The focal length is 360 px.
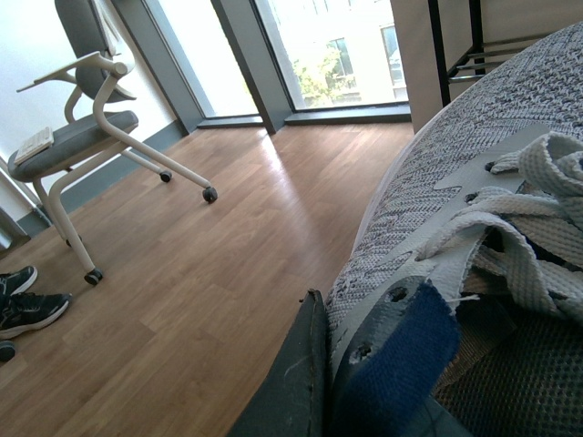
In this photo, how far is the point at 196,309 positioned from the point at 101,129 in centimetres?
63.6

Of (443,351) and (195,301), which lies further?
(195,301)

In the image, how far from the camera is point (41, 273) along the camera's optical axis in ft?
5.107

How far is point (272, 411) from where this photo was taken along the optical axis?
5.9 cm

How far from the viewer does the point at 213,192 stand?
152.5cm

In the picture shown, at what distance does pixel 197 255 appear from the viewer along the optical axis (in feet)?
4.028

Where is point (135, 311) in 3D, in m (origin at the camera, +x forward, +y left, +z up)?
(1.107, 0.476, -0.271)

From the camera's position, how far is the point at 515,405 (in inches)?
3.74

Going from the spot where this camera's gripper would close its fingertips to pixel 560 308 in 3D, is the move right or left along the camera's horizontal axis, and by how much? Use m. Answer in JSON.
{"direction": "right", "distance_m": 0.053}

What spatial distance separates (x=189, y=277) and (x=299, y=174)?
0.581m

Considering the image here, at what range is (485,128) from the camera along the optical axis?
130 mm

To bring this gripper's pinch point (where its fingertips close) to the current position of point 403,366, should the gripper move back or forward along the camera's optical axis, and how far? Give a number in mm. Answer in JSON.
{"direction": "back", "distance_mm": 39}

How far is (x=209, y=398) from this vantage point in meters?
0.758

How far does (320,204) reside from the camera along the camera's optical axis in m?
1.202

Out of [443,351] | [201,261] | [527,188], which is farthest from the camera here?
[201,261]

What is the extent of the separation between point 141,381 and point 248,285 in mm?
348

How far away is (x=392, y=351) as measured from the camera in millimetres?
64

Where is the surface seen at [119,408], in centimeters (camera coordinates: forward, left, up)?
(83.2, 39.5, -42.7)

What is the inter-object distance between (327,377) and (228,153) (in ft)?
6.209

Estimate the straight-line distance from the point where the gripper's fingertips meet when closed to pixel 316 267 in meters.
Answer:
0.861

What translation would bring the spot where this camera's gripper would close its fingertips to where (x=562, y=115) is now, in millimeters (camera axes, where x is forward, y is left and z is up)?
(12, -77, 56)

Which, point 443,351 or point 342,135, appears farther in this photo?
point 342,135

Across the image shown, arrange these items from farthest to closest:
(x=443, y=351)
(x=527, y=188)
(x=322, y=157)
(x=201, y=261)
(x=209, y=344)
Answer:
(x=322, y=157), (x=201, y=261), (x=209, y=344), (x=527, y=188), (x=443, y=351)

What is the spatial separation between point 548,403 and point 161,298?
1136 mm

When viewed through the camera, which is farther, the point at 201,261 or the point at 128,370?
the point at 201,261

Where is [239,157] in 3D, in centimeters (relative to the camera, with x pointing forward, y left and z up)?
(181.0, 25.7, 33.0)

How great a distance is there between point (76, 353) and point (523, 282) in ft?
4.061
